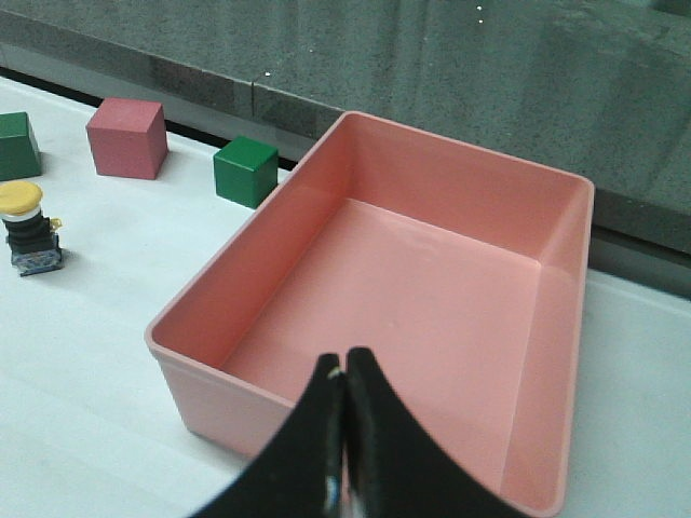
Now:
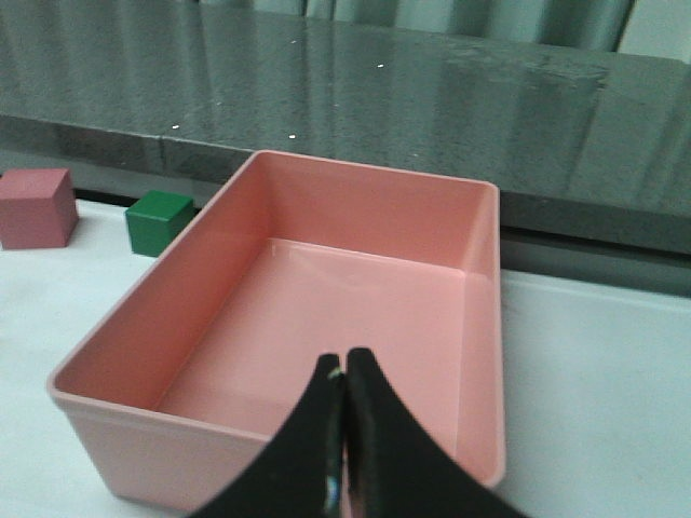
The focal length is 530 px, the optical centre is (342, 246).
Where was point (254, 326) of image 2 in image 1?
[324, 288]
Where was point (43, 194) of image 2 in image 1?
[138, 128]
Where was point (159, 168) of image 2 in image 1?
[247, 113]
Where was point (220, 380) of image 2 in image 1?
[290, 338]
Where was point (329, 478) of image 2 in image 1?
on the gripper
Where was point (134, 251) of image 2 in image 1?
[218, 194]
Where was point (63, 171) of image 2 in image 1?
[157, 105]
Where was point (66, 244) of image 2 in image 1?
[155, 176]
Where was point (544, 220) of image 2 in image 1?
[636, 223]
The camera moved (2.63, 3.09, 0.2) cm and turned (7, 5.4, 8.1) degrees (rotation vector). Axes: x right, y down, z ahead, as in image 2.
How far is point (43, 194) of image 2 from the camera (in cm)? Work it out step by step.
In image 1: (138, 128)
Lens distortion: small
Without the rotation = (138, 128) rotated by (-7, -5.4, -8.1) degrees = (72, 225)
Shift in y = 225 - 194 = 31 px
Pixels from centre = 225 - 246 = -21 px
Depth = (focal length · move down - pixels from centre · move ahead) / shift = (530 · 3.09 - (-21) · 0.2) / 31 = (1637.7 - (-4.2)) / 31 = 1641.9 / 31 = 53.0 cm
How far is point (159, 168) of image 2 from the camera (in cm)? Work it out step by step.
In image 1: (247, 113)
Lens distortion: small
Without the rotation = (247, 113) rotated by (-7, -5.4, -8.1) degrees = (184, 196)
Shift in y = 196 - 168 = 28 px
Pixels from centre = 196 - 246 = -50 px
Depth = (focal length · move down - pixels from centre · move ahead) / shift = (530 · 3.09 - (-50) · 0.2) / 28 = (1637.7 - (-10)) / 28 = 1647.7 / 28 = 58.8 cm
